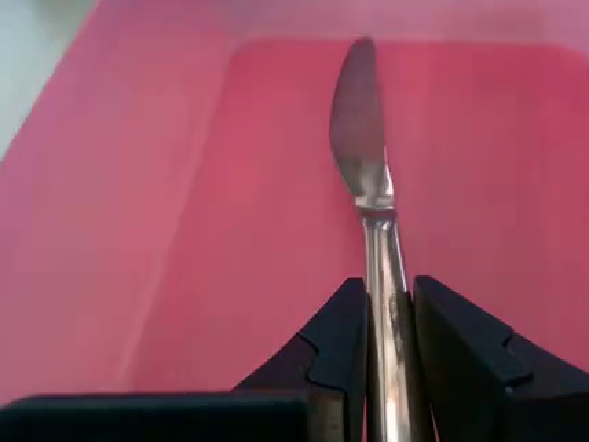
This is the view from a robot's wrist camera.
> Is the silver metal table knife at (362, 142) more than 8.5 cm from where the picture was taken? True or false?
true
> Point (373, 57) from the silver metal table knife at (362, 142), distance?
5.5 cm
> Taking depth into account, what's the distance between point (483, 409) and point (377, 178)?
8.4 cm
> Point (483, 409) or point (377, 178), farther from camera?
point (377, 178)
> How far back from the lens is point (529, 203)?
15.5 cm
> distance camera point (530, 183)
15.9 cm
